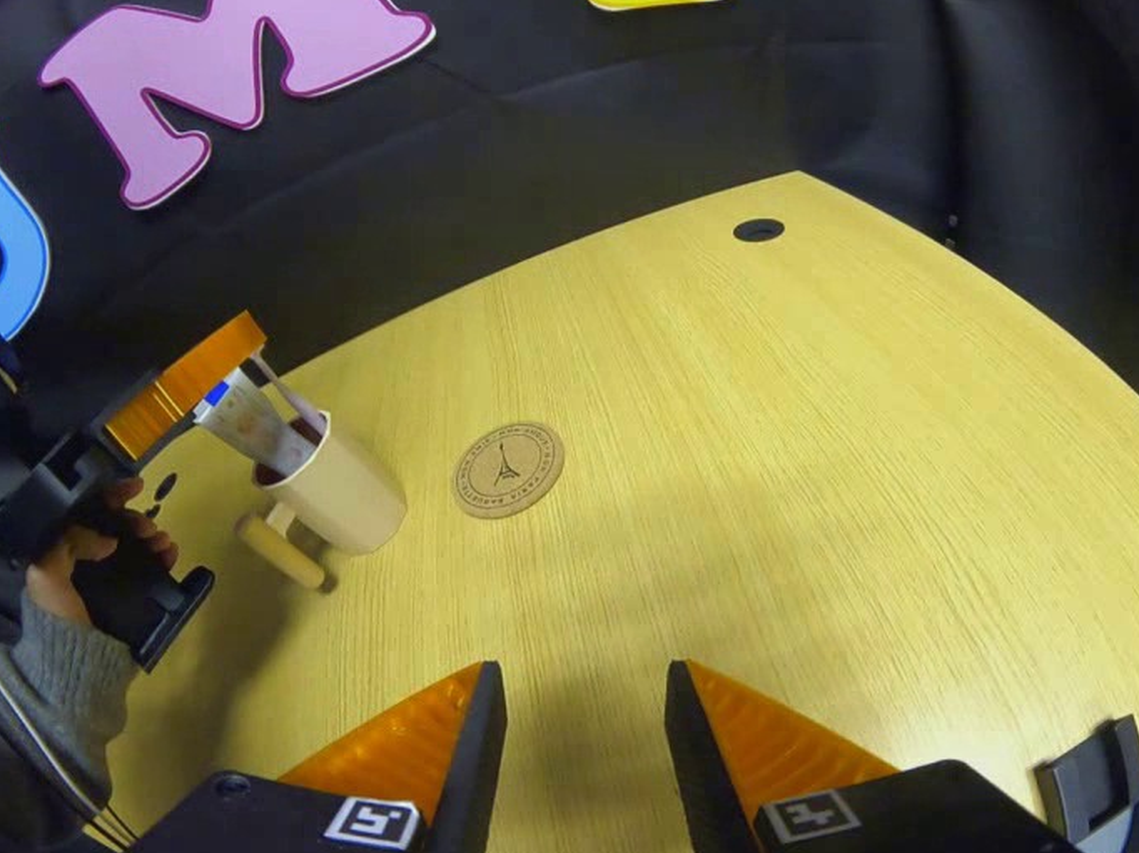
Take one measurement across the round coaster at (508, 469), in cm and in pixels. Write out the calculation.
Real span ≈ 9.2 cm
Edges: (454, 497), (560, 444)
Span in pixels = √((560 − 454)² + (497 − 444)²) = 119 px
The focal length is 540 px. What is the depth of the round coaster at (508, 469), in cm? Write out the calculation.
Distance from the camera = focal length × real span / span in pixels = 540 × 9.2 / 119 = 41.7 cm
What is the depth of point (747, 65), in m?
0.436
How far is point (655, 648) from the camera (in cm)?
26.0
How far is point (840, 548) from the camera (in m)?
0.255
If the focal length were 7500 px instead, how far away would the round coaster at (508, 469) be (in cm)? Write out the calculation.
Distance from the camera = focal length × real span / span in pixels = 7500 × 9.2 / 119 = 579.8 cm
